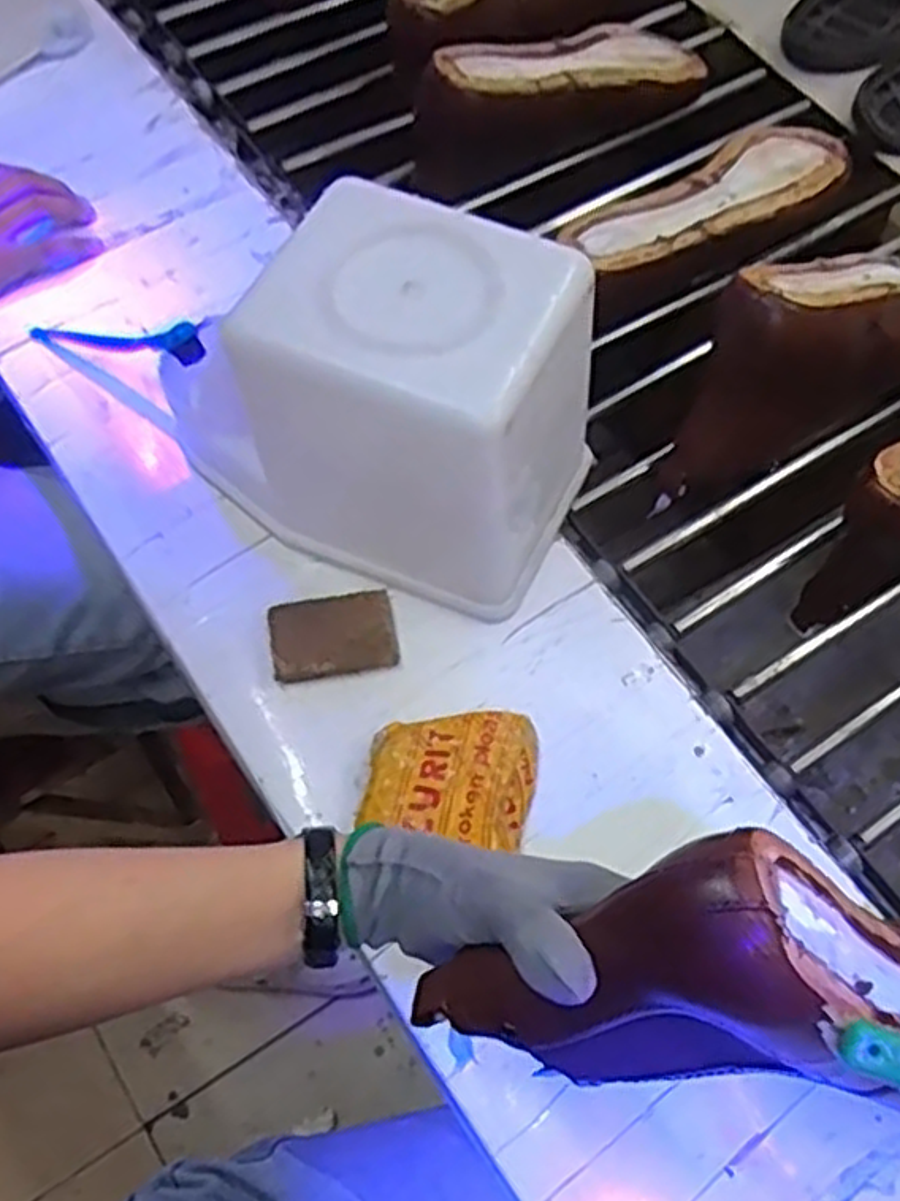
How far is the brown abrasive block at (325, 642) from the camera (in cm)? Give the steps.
Edge pixels: (269, 645), (396, 625)
Physical size ≈ 7.4 cm
Size in pixels = √((396 - 269)² + (645 - 625)²) = 129 px
Focal length ≈ 980 px
Distance = focal length · physical size / size in pixels = 980 · 7.4 / 129 = 56.2 cm
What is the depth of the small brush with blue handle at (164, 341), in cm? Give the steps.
Edge pixels: (31, 338), (201, 338)
Physical size ≈ 10.8 cm
Size in pixels = 201 - 31 = 170 px
Distance = focal length · physical size / size in pixels = 980 · 10.8 / 170 = 62.3 cm
